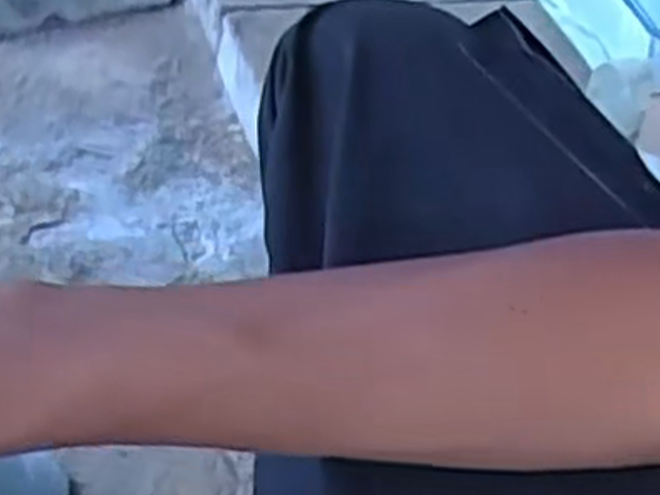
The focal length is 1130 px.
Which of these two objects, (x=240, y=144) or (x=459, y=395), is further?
(x=240, y=144)

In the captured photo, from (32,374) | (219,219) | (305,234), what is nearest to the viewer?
(32,374)

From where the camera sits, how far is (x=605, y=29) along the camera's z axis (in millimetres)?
1051

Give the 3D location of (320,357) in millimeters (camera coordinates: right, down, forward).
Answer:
(-3, 33, 346)

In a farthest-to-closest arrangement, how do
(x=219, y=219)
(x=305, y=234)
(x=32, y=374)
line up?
(x=219, y=219), (x=305, y=234), (x=32, y=374)

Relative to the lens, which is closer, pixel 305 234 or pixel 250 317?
pixel 250 317

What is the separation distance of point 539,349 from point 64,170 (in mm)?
636

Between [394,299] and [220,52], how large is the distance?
0.705m

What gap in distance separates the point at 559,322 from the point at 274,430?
95mm

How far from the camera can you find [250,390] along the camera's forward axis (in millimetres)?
349

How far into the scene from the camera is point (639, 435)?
14.42 inches

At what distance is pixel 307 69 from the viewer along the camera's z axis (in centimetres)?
48.5

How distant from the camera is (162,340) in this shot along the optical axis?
336 millimetres

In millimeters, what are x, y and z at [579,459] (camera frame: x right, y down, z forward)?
(80, 68, 371)

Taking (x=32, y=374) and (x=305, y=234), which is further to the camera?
(x=305, y=234)

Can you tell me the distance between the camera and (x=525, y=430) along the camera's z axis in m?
0.363

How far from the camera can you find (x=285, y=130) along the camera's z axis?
49.7cm

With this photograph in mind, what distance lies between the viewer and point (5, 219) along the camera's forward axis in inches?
33.54

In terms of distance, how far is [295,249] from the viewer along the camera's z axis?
0.506 metres

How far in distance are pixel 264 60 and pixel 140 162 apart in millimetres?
137

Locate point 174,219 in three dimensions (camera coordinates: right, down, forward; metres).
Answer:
(-0.123, -0.022, 0.887)

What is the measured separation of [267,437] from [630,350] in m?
0.117

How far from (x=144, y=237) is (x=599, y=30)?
480mm
